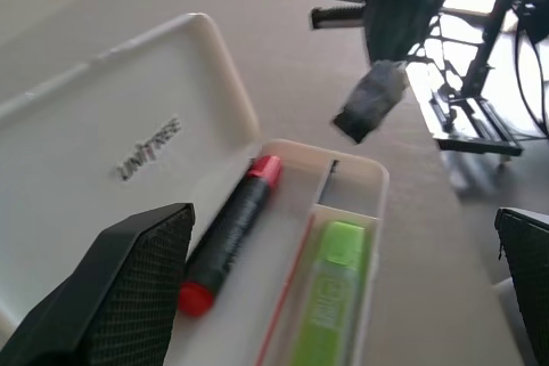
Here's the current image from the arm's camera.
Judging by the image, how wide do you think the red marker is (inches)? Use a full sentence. The red marker is roughly 0.7 inches across.
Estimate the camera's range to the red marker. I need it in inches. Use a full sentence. The camera is separated from the red marker by 8.0 inches.
